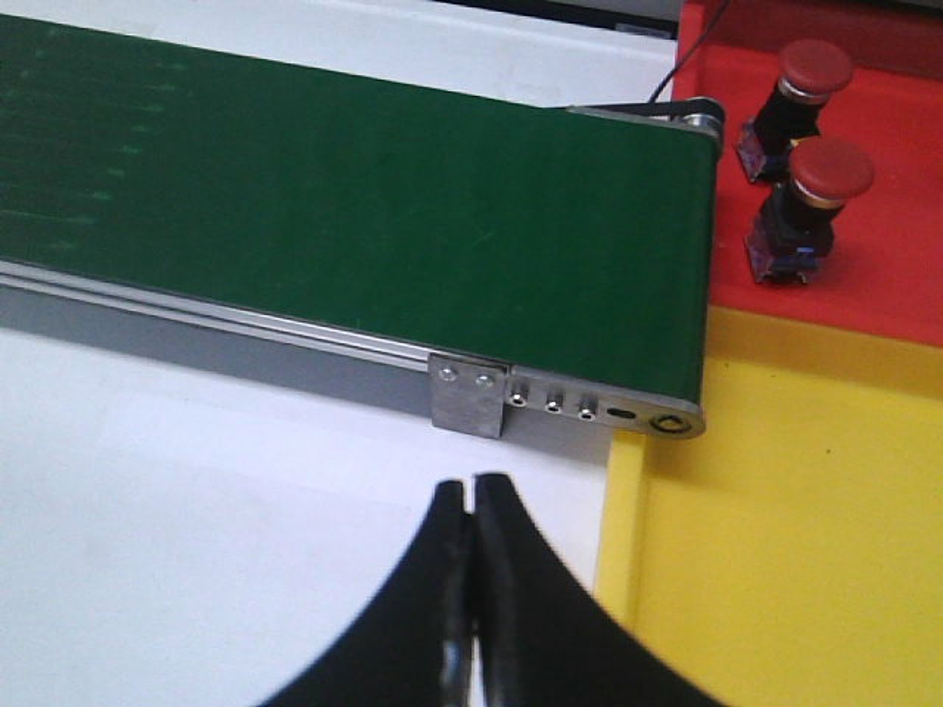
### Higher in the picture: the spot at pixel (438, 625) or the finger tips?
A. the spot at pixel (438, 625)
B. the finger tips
B

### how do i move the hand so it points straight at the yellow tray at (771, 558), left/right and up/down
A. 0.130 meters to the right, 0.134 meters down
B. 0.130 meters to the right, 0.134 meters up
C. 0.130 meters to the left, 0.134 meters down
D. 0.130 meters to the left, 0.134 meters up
A

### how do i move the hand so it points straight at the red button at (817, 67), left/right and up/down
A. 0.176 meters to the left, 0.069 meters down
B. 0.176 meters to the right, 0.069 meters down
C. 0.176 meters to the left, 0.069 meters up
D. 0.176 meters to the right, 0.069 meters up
D

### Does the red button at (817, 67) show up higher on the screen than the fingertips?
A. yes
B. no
A

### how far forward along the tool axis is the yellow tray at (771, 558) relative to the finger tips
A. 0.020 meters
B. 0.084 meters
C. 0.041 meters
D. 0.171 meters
D

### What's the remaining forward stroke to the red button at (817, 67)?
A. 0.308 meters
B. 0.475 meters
A

